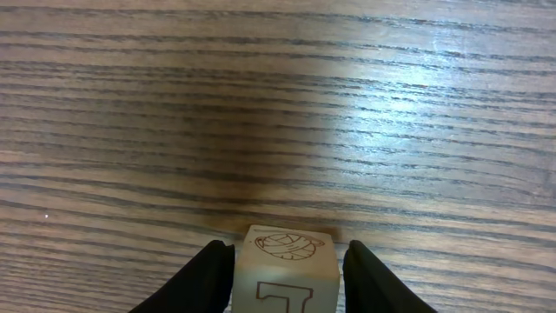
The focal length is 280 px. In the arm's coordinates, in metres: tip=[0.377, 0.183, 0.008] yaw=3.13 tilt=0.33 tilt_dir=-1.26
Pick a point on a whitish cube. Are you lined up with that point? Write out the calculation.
Whitish cube: at (287, 248)
Spot straight below the gripper: (276, 257)
Gap right in the image: about 0.003 m
Gap up in the image: about 0.005 m
Image right, in the arm's axes = (cos(yaw), sin(yaw)) = (cos(3.13), sin(3.13)) = (-1.000, 0.012)
Image up, in the arm's axes = (-sin(yaw), cos(yaw)) = (-0.012, -1.000)
Move = gap right * image right + gap up * image up = 0.003 * (-1.000, 0.012) + 0.005 * (-0.012, -1.000) = (-0.003, -0.005) m
Goal = tip + move = (0.377, 0.183) + (-0.003, -0.005) = (0.374, 0.178) m
Distance to move = sqrt((-0.003)^2 + (-0.005)^2) = 0.006 m
Lined up (within 0.02 m)? 0.006 < 0.02, so yes
